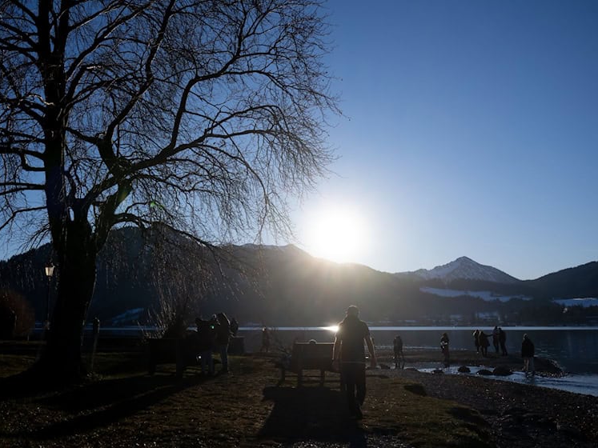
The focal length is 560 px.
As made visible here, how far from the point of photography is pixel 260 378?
56.1 ft

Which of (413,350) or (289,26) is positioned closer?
(289,26)

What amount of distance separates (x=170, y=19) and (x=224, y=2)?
1.38 meters

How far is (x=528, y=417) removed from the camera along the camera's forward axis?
1493 centimetres

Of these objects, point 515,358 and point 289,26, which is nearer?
point 289,26

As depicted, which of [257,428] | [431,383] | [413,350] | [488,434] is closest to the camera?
[257,428]

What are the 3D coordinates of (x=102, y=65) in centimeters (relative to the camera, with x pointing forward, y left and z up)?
(1221, 438, 353)

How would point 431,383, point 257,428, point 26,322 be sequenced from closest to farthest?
point 257,428 → point 431,383 → point 26,322

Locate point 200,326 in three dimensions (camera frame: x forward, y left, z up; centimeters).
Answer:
(1609, 286, -299)

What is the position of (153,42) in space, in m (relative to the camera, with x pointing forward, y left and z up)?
(12.43, 3.28, 4.08)

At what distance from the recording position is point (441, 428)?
9677 mm

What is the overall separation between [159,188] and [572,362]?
132ft

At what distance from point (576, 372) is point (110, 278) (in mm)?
29374

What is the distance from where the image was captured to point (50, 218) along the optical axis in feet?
38.8

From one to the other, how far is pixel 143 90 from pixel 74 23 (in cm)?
282

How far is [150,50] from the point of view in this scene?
1266cm

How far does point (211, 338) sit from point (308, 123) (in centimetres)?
683

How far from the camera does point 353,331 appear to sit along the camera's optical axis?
1110cm

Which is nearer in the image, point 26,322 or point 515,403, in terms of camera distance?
point 515,403

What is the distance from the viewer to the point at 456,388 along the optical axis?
73.6 feet

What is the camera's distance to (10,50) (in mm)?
11673

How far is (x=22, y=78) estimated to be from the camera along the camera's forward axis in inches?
423

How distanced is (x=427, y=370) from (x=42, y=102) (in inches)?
1197
